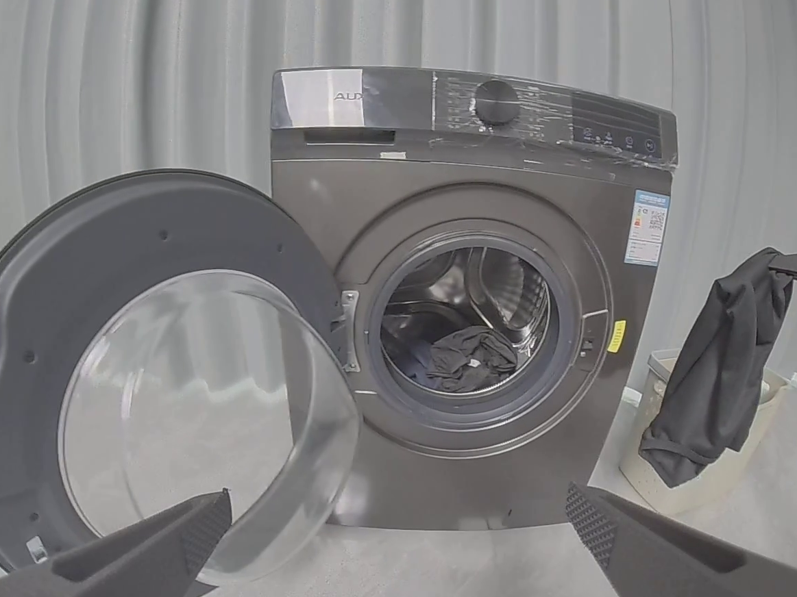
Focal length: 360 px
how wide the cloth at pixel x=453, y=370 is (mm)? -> 184 mm
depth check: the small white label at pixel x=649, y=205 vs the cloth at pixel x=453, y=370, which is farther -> The cloth
